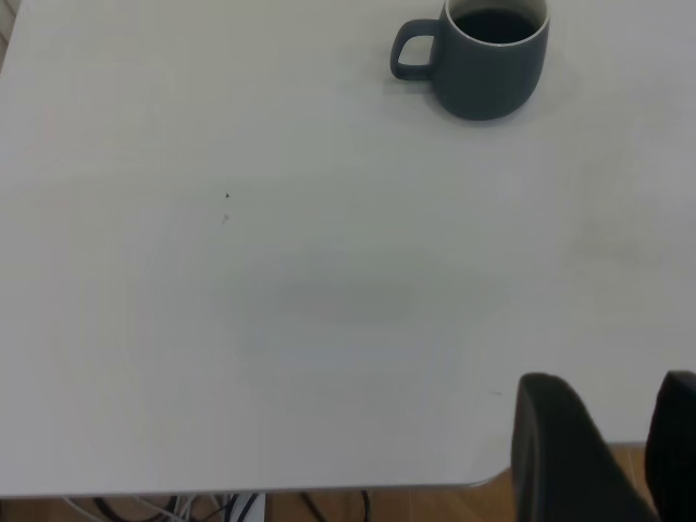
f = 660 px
The depth of the point at (626, 417) is 18.6 inches.
The depth of the point at (251, 240) is 21.3 inches.
The depth of the point at (538, 152) is 22.4 inches.
The depth of the point at (404, 435) is 18.6 inches.
